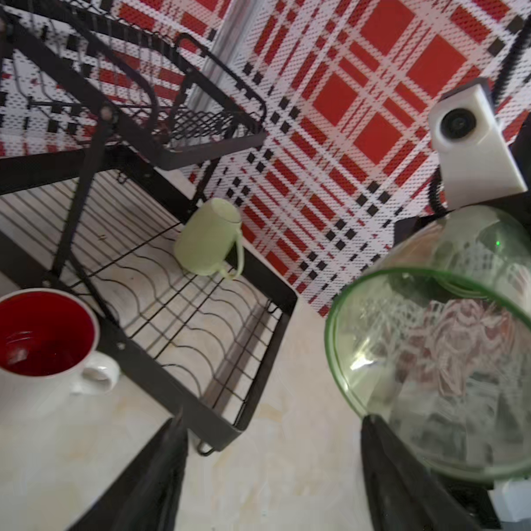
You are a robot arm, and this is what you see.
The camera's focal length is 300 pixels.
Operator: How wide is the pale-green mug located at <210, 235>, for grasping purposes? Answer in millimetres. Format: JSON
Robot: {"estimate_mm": 97}
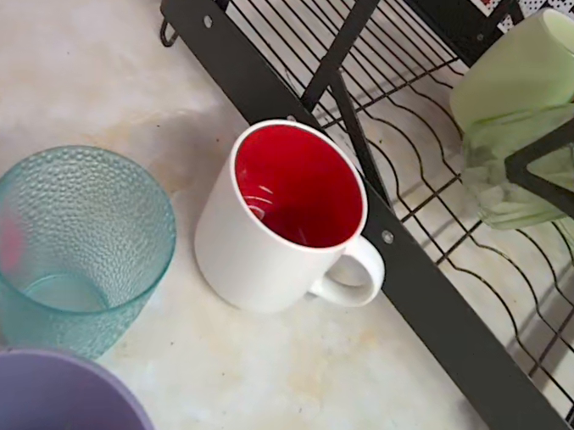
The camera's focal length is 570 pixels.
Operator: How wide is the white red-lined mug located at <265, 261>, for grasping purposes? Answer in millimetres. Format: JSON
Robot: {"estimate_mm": 99}
